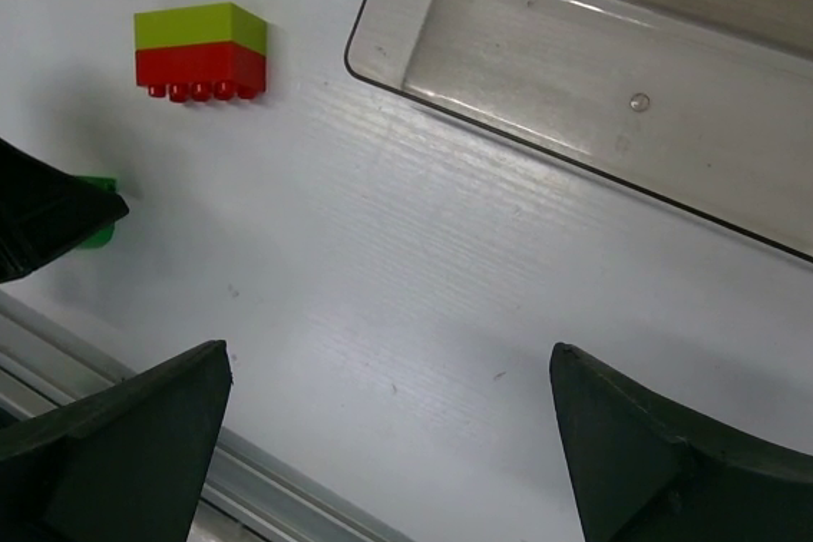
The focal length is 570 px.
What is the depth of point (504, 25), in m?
0.267
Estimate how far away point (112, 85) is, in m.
0.351
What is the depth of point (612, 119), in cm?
25.5
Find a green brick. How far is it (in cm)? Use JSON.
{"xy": [227, 22], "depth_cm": 28.3}
